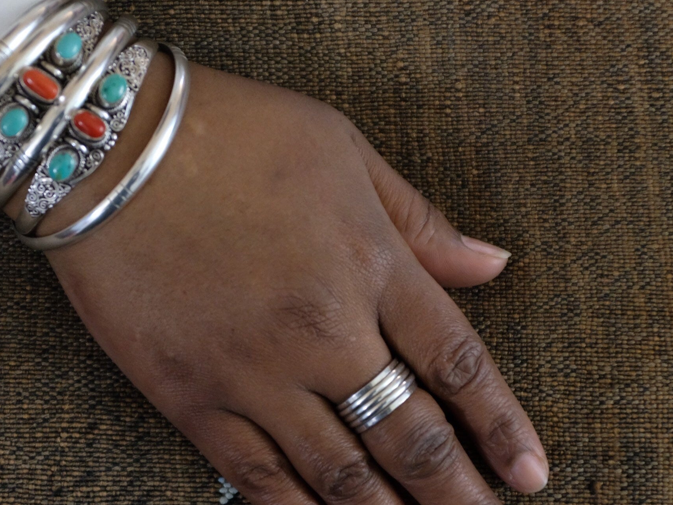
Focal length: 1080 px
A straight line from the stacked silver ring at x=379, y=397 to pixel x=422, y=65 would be 11.0 cm long.
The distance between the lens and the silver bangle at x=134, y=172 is 28.5 cm.
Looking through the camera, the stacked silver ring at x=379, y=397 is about 30.1 cm away.
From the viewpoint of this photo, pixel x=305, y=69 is 33.8 cm away.
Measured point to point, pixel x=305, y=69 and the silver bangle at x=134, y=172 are 8.3 cm apart.
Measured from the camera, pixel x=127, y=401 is 32.3 cm away.
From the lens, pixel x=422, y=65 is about 33.8 cm away.
